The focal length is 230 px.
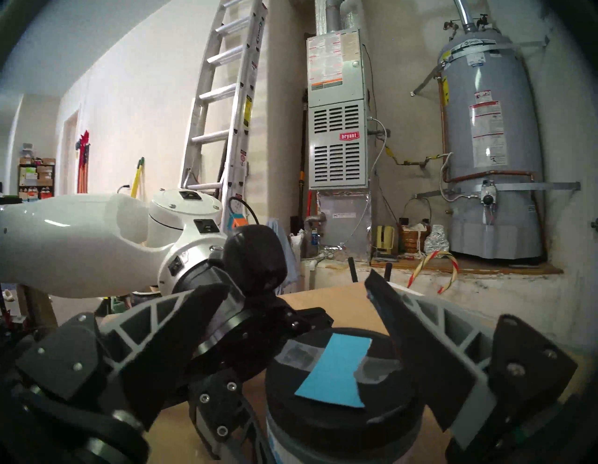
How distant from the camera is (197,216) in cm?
21.5

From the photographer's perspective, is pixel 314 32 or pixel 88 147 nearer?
pixel 314 32

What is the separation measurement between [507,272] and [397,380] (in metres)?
1.459

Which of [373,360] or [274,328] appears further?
[274,328]

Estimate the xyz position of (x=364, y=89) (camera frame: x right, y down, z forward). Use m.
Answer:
(0.408, -0.804, 1.257)

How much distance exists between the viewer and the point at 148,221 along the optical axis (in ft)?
0.716

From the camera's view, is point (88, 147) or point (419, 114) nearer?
point (419, 114)

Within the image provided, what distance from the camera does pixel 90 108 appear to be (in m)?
2.717

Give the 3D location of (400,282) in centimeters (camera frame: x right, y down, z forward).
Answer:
(55.9, 29.9, 117.3)

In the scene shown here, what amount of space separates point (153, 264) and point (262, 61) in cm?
172.3

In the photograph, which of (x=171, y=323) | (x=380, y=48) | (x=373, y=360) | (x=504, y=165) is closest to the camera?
(x=171, y=323)

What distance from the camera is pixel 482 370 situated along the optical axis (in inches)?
1.90

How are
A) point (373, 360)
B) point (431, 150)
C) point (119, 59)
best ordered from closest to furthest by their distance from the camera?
point (373, 360) → point (431, 150) → point (119, 59)

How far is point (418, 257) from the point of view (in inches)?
54.62

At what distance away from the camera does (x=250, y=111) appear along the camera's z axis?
4.333ft

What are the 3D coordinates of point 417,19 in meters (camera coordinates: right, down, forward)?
(1.145, -1.939, 1.702)

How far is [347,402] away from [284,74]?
197.2 centimetres

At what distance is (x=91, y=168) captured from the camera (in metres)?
2.668

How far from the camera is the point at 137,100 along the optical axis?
2179mm

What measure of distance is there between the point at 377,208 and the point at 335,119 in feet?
2.640

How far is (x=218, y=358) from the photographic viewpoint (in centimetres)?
12.5

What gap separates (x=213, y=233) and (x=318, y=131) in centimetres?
132.5

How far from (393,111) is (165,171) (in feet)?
6.933
